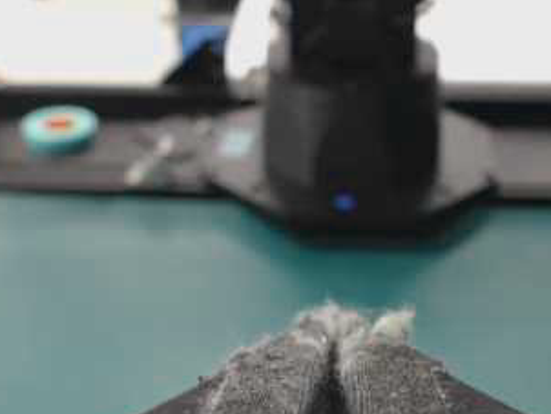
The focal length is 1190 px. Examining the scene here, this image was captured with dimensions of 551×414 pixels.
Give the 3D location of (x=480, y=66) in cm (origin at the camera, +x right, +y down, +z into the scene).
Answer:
(17.9, -12.2, 103.7)

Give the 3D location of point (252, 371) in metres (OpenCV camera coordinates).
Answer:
(-0.002, 0.018, 0.128)

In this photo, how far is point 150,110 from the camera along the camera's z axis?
3.006 ft

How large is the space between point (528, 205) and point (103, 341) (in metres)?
0.32

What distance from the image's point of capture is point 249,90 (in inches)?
36.33

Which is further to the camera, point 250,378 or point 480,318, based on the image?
point 480,318

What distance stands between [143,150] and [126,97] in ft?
0.22

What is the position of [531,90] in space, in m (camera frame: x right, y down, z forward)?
(0.202, -0.092, 0.935)

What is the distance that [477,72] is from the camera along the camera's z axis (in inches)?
40.32

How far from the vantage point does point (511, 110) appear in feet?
3.02

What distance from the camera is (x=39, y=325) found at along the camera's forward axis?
66.9 cm

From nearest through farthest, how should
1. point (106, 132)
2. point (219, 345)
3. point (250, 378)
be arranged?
point (250, 378), point (219, 345), point (106, 132)

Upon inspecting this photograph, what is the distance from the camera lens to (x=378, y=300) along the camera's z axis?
2.307ft

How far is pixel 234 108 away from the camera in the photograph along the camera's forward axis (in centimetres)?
92.0

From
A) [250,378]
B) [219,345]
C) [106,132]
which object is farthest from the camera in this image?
[106,132]

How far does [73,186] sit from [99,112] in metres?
0.13

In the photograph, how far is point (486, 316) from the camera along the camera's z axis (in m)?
0.69

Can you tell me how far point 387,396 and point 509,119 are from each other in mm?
824

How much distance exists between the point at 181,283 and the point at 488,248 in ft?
0.65

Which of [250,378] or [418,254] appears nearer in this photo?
[250,378]

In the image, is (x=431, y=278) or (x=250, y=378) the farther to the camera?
(x=431, y=278)

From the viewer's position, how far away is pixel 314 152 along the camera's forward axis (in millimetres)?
757

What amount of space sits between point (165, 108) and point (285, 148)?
0.578ft
